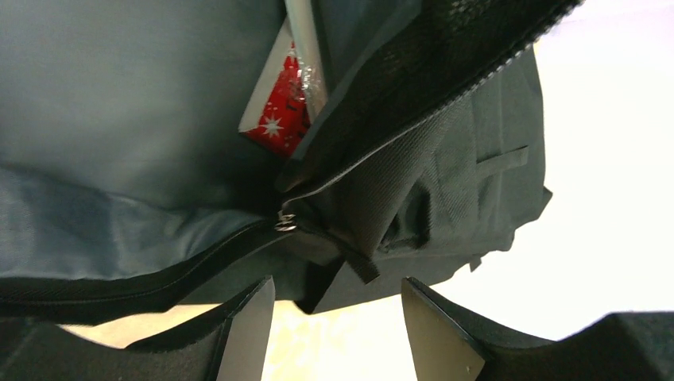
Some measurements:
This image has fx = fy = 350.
The distance separating the bag near [445, 175] and the point at [582, 159] is roughly forty-two centimetres.
From the lens, the point at [280, 217] is about sixteen centimetres away.
From the lens, the point at [374, 199] is about fourteen centimetres away.
The estimated depth of the point at [582, 159] from the camera is forty-eight centimetres.
